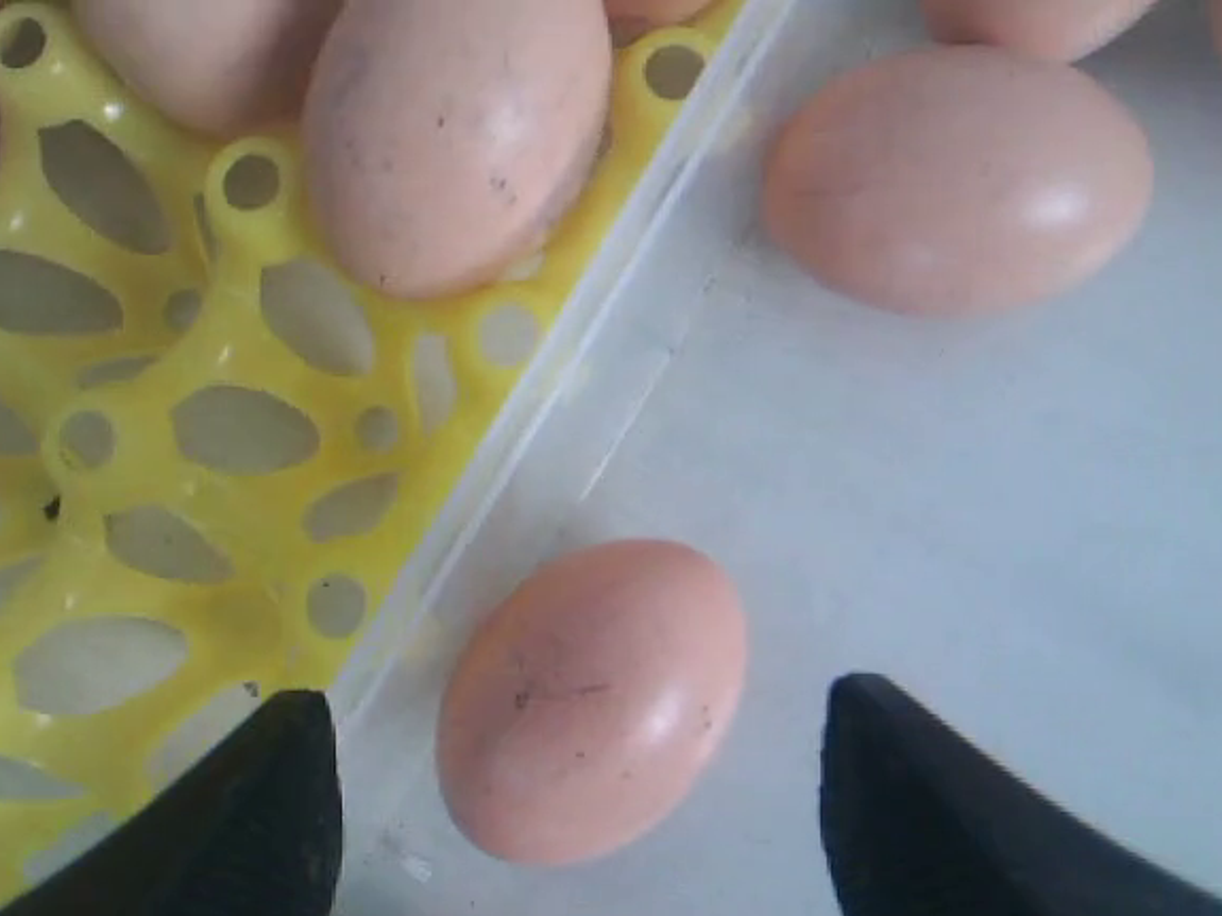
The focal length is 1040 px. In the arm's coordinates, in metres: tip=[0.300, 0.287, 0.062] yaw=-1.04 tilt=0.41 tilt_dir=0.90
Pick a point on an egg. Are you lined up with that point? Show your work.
Egg: at (593, 698)
Spot straight below the gripper: (606, 703)
Gap right in the picture ~ -0.002 m
Gap up in the picture ~ 0.001 m
Picture right, in the arm's axes = (cos(yaw), sin(yaw)) = (cos(-1.04), sin(-1.04)) = (0.506, -0.862)
Picture up, in the arm's axes = (-sin(yaw), cos(yaw)) = (0.862, 0.506)
Move = gap right * picture right + gap up * picture up = -0.002 * (0.506, -0.862) + 0.001 * (0.862, 0.506) = (0.000, 0.002) m
New position = tip + move = (0.300, 0.287) + (0.000, 0.002) = (0.300, 0.289) m
Distance to move = sqrt(0.000**2 + 0.002**2) = 0.002 m
Lined up (within 0.02 m)? 0.002 < 0.02, so yes
